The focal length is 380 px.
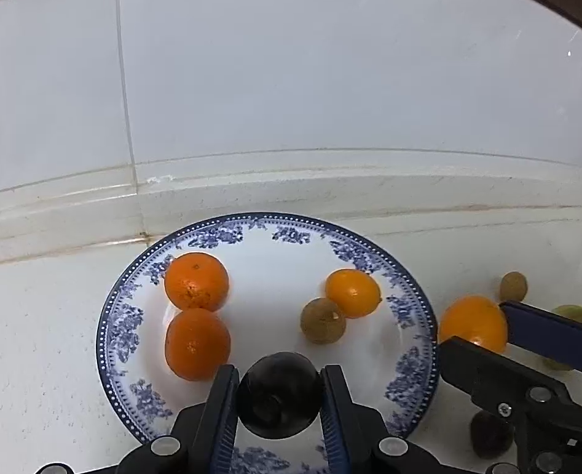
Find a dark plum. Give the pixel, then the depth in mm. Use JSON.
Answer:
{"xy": [279, 402], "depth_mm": 99}

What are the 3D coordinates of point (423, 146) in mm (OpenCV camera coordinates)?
(127, -89, 339)

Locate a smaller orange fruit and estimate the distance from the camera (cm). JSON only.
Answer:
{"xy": [352, 292], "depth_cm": 23.3}

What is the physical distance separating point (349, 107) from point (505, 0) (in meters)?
0.192

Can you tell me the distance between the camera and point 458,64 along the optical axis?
29.1cm

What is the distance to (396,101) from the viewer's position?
303mm

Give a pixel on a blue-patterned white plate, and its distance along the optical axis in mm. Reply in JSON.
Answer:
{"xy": [123, 317], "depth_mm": 218}

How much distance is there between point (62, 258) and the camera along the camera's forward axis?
0.272 metres

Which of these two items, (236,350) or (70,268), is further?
(70,268)

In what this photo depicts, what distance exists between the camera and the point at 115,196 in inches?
10.68

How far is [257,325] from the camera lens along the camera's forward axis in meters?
0.234

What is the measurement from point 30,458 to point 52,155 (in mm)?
214

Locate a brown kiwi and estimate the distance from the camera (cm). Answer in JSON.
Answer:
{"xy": [322, 321], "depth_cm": 21.5}

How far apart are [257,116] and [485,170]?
252 millimetres

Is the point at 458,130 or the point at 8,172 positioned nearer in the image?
the point at 8,172

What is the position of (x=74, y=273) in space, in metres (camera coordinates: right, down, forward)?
(-0.169, 0.025, 0.259)

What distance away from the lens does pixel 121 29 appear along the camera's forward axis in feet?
0.682

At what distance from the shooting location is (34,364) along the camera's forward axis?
0.627 ft

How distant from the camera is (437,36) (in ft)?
0.884

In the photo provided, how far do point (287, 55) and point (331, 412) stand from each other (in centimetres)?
24.3

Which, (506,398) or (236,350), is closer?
(506,398)
